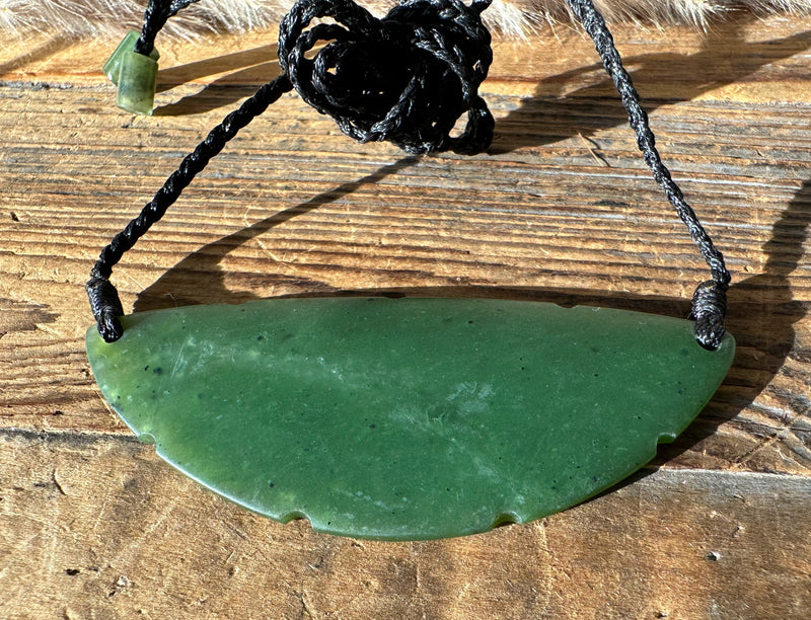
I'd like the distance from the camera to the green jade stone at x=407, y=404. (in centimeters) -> ~15.9cm
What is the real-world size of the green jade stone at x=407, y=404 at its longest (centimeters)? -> ~7.8cm
